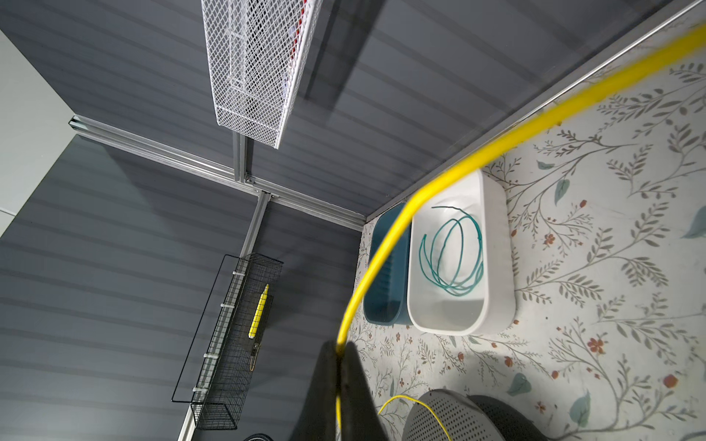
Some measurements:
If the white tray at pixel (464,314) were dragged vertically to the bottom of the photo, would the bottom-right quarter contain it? yes
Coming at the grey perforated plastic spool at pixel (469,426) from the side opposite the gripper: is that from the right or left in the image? right
